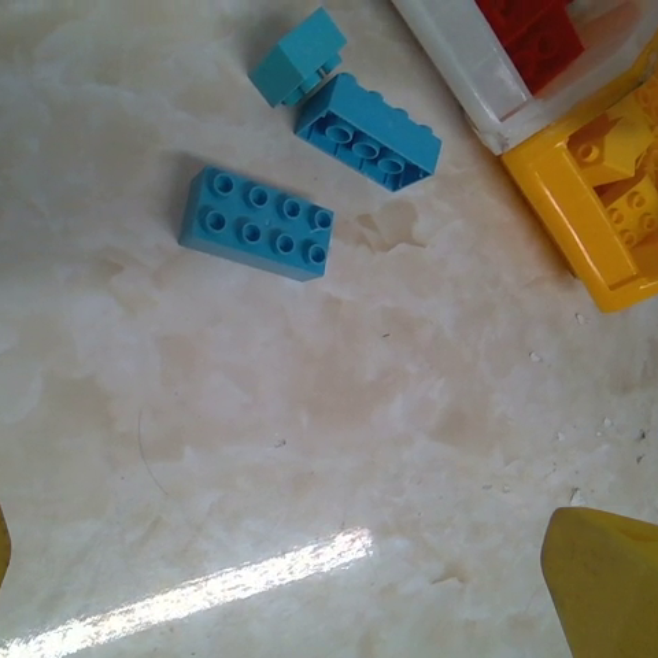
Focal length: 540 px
If y increases upward from the bottom of the image, is the y of the eight-stud brick at pixel (x=257, y=224) minus the y of the small turquoise brick at pixel (x=299, y=56) negative or positive?
Answer: negative
Tallying items from right to left across the image, does the longer brick at pixel (x=368, y=130) get tallied before the eight-stud brick at pixel (x=257, y=224)?
Answer: yes
If I want a cropped picture showing the longer brick at pixel (x=368, y=130) without the eight-stud brick at pixel (x=257, y=224), should I cut from the left or right side?
Answer: left
Suppose the image is rotated 180 degrees. Which of the eight-stud brick at pixel (x=257, y=224) or the small turquoise brick at pixel (x=299, y=56) would end up nearer the top edge?
Answer: the eight-stud brick
